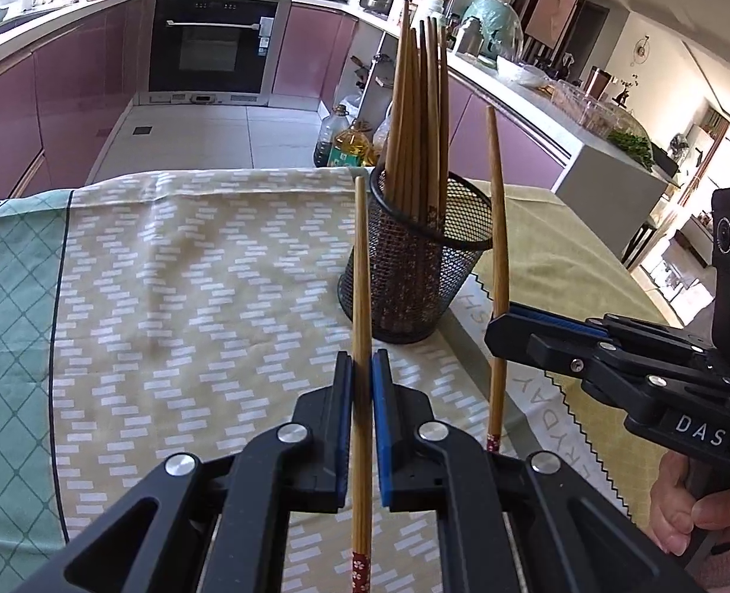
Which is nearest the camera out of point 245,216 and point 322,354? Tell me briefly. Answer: Point 322,354, it seems.
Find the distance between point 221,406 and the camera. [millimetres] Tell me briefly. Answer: 188mm or so.
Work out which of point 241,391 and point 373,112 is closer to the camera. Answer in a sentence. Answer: The closer one is point 241,391.
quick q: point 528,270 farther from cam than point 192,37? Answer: No
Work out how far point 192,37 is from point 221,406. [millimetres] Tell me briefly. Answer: Straight line: 2296mm.
